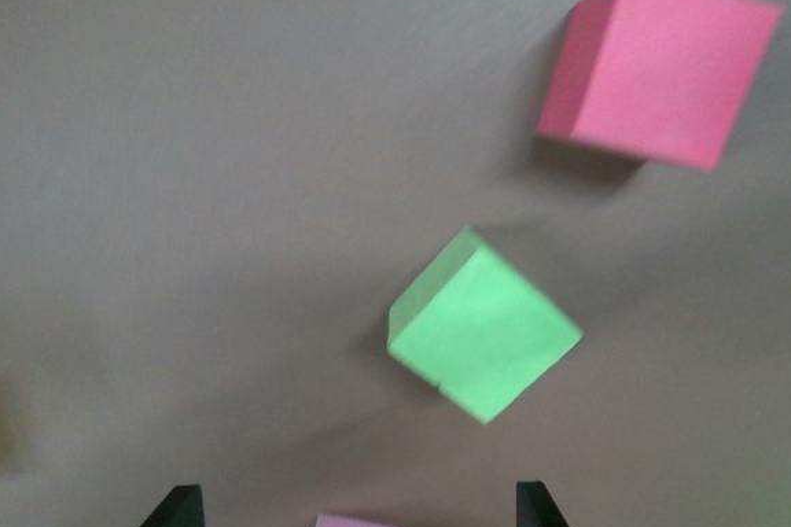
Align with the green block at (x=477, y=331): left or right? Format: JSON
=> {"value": "right"}
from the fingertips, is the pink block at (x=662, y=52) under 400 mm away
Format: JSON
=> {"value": true}
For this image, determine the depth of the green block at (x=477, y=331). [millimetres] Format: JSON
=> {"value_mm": 227}
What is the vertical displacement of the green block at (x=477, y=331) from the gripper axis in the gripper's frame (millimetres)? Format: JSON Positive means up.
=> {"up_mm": 37}
